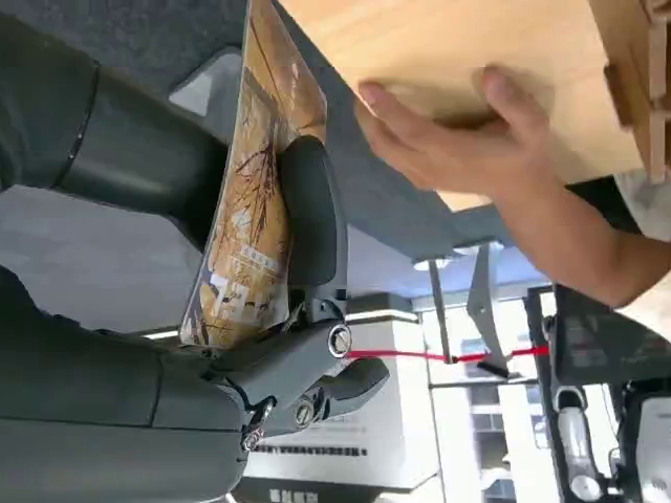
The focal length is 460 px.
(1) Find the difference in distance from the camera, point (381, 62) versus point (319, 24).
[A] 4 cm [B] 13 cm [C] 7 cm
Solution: A
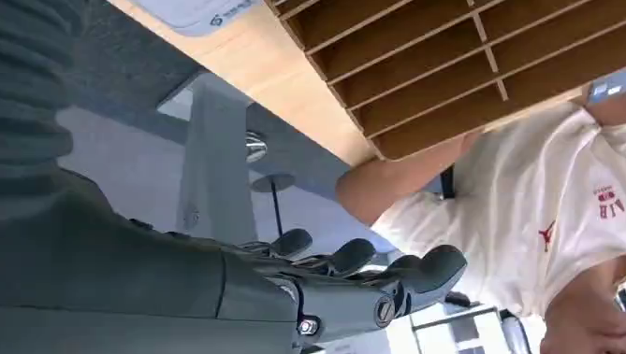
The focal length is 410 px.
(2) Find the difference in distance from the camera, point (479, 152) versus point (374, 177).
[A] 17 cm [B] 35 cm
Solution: A
